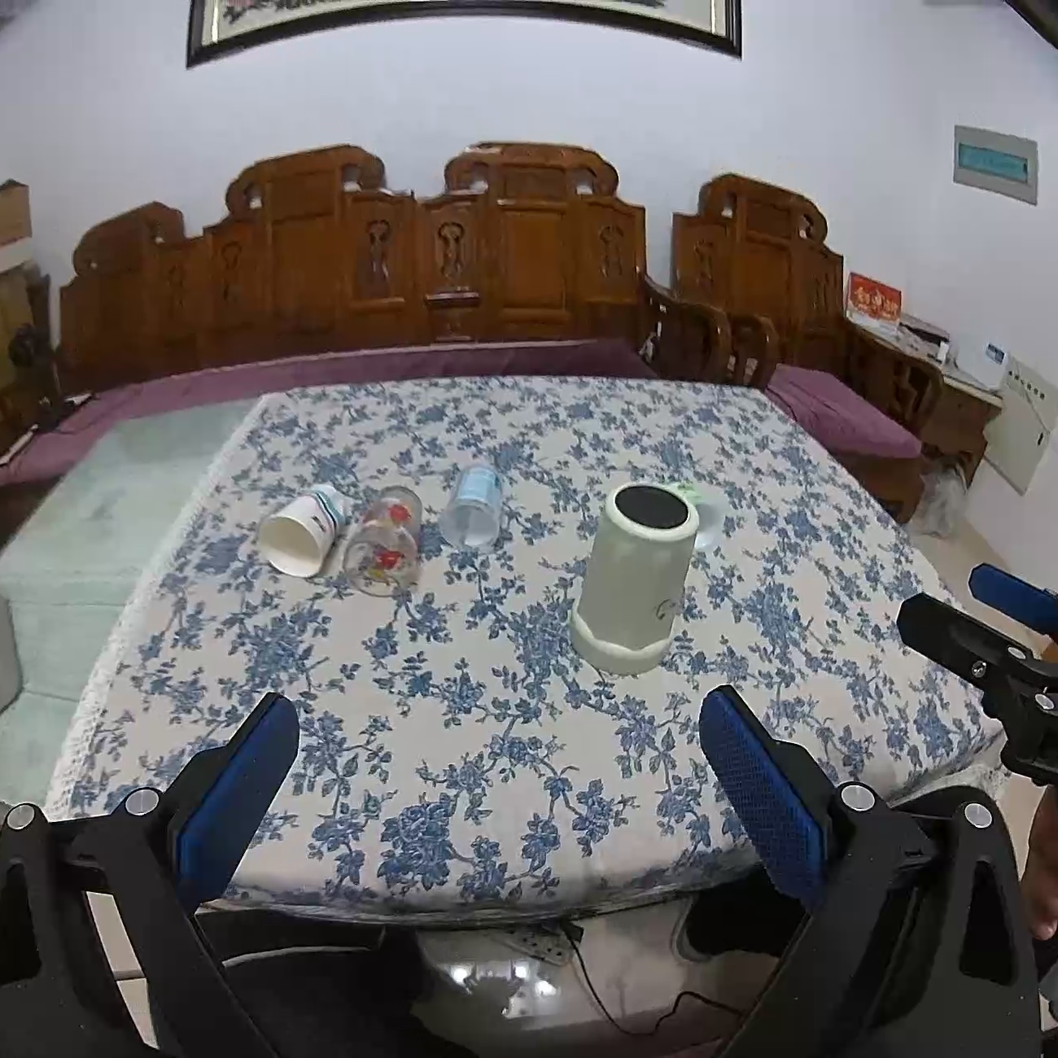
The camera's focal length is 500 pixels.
Were the cream cup located at 632,591 and the worktop located at 469,766 swapped, would the camera then see the cream cup located at 632,591 to the left or right of the worktop located at 469,766?
=> left
Is the list [the worktop located at 469,766, the cream cup located at 632,591] already sorted by image x from smallest to largest, with x growing rightward?
=> yes
